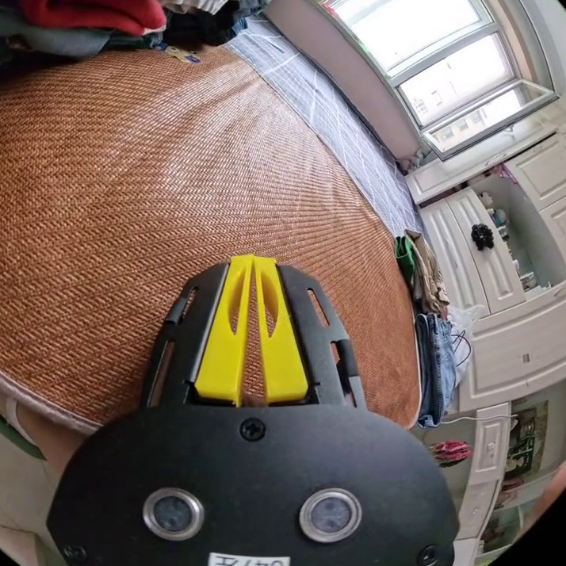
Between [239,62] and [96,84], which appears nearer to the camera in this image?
[96,84]

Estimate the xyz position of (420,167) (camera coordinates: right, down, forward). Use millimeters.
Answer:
(3277, -2528, 4209)

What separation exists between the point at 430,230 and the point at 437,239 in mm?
261

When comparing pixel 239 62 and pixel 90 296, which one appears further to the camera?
pixel 239 62

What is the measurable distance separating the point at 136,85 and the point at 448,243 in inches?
178.62

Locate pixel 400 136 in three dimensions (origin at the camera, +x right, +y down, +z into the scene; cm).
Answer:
(280.9, -320.2, 403.1)

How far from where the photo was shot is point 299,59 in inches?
90.19

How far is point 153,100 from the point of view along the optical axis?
38.5 centimetres

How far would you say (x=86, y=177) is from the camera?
0.26 m

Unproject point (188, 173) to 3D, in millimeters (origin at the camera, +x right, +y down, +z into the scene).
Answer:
(-220, -256, 450)

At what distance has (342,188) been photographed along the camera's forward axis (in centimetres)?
132.8

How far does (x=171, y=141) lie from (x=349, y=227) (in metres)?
1.00

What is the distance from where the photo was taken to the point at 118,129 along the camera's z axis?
30.9 cm

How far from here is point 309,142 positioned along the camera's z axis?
116.3 cm

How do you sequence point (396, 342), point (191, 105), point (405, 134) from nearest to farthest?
1. point (191, 105)
2. point (396, 342)
3. point (405, 134)

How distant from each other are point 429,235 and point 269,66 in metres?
3.92

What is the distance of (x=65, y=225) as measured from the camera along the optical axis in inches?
8.95

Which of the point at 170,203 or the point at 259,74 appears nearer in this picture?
the point at 170,203

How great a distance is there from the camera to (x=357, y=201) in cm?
148.0

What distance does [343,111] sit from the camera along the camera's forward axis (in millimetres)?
2763

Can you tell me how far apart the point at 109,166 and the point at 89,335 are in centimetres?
30.3

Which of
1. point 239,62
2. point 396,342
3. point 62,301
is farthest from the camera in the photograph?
point 396,342

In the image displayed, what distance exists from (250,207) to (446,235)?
4271mm
